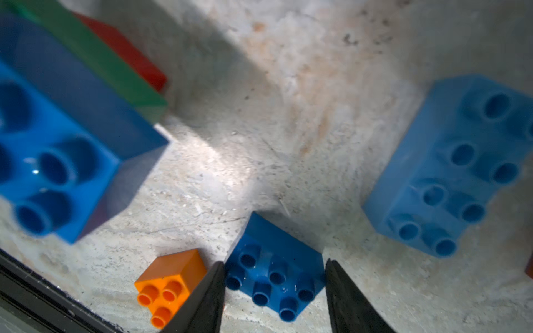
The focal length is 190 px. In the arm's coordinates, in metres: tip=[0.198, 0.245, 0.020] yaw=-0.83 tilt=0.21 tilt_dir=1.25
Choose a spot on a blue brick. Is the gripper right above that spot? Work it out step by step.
Blue brick: at (273, 277)
Going straight down, the gripper lands at: (270, 271)
Error right in the image ≈ 0.002 m
Error up in the image ≈ 0.001 m
Image right, in the arm's axes = (cos(yaw), sin(yaw)) = (cos(-0.83), sin(-0.83)) = (0.675, -0.738)
Image up, in the arm's axes = (-sin(yaw), cos(yaw)) = (0.738, 0.675)
Move = error right * image right + error up * image up = 0.002 * (0.675, -0.738) + 0.001 * (0.738, 0.675) = (0.002, -0.001) m
Goal = tip + move = (0.198, 0.245) + (0.002, -0.001) = (0.200, 0.244) m
Length of the move = sqrt(0.002^2 + (-0.001)^2) = 0.002 m
Lined up (within 0.02 m)? 0.002 < 0.02, so yes
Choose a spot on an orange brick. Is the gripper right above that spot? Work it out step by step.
Orange brick: at (170, 282)
Going straight down, the gripper lands at: (270, 271)
Error right in the image ≈ -0.056 m
Error up in the image ≈ -0.012 m
Image right, in the arm's axes = (cos(yaw), sin(yaw)) = (cos(-0.83), sin(-0.83)) = (0.675, -0.738)
Image up, in the arm's axes = (-sin(yaw), cos(yaw)) = (0.738, 0.675)
Move = error right * image right + error up * image up = -0.056 * (0.675, -0.738) + (-0.012) * (0.738, 0.675) = (-0.047, 0.033) m
Goal = tip + move = (0.198, 0.245) + (-0.047, 0.033) = (0.151, 0.278) m
Length of the move = sqrt((-0.047)^2 + 0.033^2) = 0.057 m
Lined up (within 0.02 m)? 0.057 >= 0.02, so no
